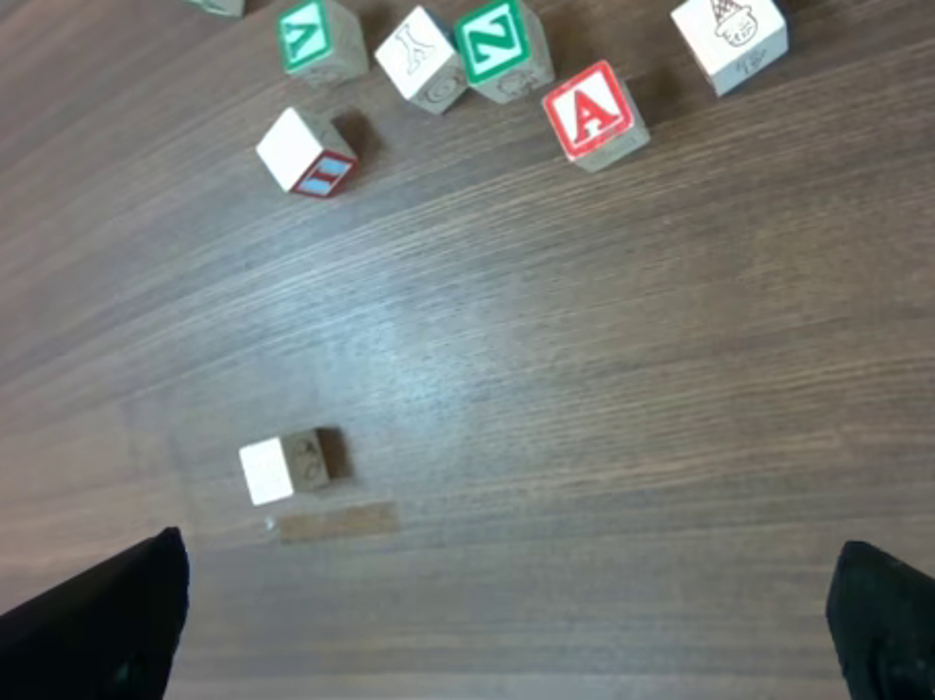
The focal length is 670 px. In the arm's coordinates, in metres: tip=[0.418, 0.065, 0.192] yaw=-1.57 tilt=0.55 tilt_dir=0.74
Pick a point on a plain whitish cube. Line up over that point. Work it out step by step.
Plain whitish cube: pixel (728, 19)
Where the gripper would land: (693, 398)
Error right in the image: about 0.016 m
Error up in the image: about 0.142 m
Image right, in the arm's axes = (cos(yaw), sin(yaw)) = (cos(-1.57), sin(-1.57)) = (0.001, -1.000)
Image up, in the arm's axes = (-sin(yaw), cos(yaw)) = (1.000, 0.001)
Move = error right * image right + error up * image up = 0.016 * (0.001, -1.000) + 0.142 * (1.000, 0.001) = (0.142, -0.016) m
New position = tip + move = (0.418, 0.065) + (0.142, -0.016) = (0.560, 0.049) m
Distance to move = sqrt(0.142^2 + (-0.016)^2) = 0.143 m
Lined up before moving (within 0.02 m)? 0.143 >= 0.02, so no
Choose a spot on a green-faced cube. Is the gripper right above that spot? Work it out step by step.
Green-faced cube: pixel (320, 33)
Where the gripper would land: (693, 398)
Error right in the image: about -0.168 m
Error up in the image: about 0.167 m
Image right, in the arm's axes = (cos(yaw), sin(yaw)) = (cos(-1.57), sin(-1.57)) = (0.001, -1.000)
Image up, in the arm's axes = (-sin(yaw), cos(yaw)) = (1.000, 0.001)
Move = error right * image right + error up * image up = -0.168 * (0.001, -1.000) + 0.167 * (1.000, 0.001) = (0.167, 0.168) m
New position = tip + move = (0.418, 0.065) + (0.167, 0.168) = (0.585, 0.233) m
Distance to move = sqrt(0.167^2 + 0.168^2) = 0.237 m
Lined up (within 0.02 m)? 0.237 >= 0.02, so no
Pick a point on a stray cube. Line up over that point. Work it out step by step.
Stray cube: pixel (499, 31)
Where the gripper would land: (693, 398)
Error right in the image: about -0.075 m
Error up in the image: about 0.152 m
Image right, in the arm's axes = (cos(yaw), sin(yaw)) = (cos(-1.57), sin(-1.57)) = (0.001, -1.000)
Image up, in the arm's axes = (-sin(yaw), cos(yaw)) = (1.000, 0.001)
Move = error right * image right + error up * image up = -0.075 * (0.001, -1.000) + 0.152 * (1.000, 0.001) = (0.152, 0.075) m
New position = tip + move = (0.418, 0.065) + (0.152, 0.075) = (0.570, 0.140) m
Distance to move = sqrt(0.152^2 + 0.075^2) = 0.169 m
Lined up before moving (within 0.02 m)? 0.169 >= 0.02, so no
